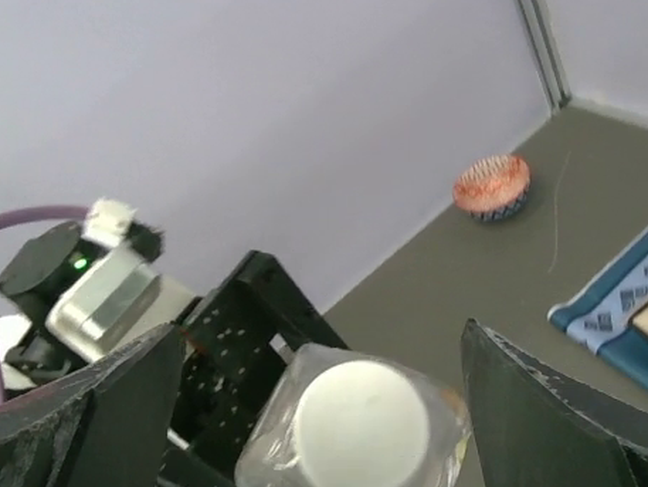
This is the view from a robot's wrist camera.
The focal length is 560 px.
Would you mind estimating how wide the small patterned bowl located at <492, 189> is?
11.2 cm.

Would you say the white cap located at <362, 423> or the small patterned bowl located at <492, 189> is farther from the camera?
The small patterned bowl.

